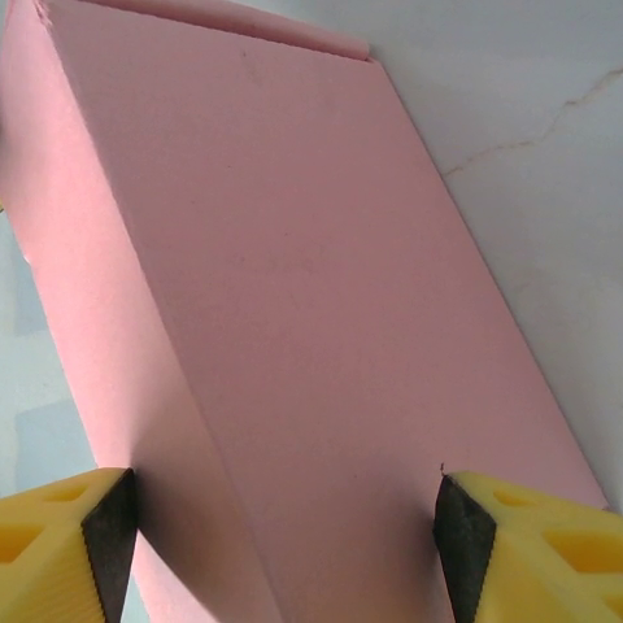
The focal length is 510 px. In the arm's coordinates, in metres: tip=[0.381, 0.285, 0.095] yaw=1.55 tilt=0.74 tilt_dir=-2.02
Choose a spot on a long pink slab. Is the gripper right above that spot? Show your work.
Long pink slab: pixel (287, 334)
Spot straight below the gripper: (290, 493)
Offset right in the image ≈ -0.001 m
Offset up in the image ≈ 0.030 m
Image right, in the arm's axes = (cos(yaw), sin(yaw)) = (cos(1.55), sin(1.55)) = (0.021, 1.000)
Image up, in the arm's axes = (-sin(yaw), cos(yaw)) = (-1.000, 0.021)
Move = offset right * image right + offset up * image up = -0.001 * (0.021, 1.000) + 0.030 * (-1.000, 0.021) = (-0.030, 0.000) m
New position = tip + move = (0.381, 0.285) + (-0.030, 0.000) = (0.351, 0.285) m
Distance to move = sqrt((-0.030)^2 + 0.000^2) = 0.030 m
Lined up (within 0.02 m)? 0.030 >= 0.02, so no
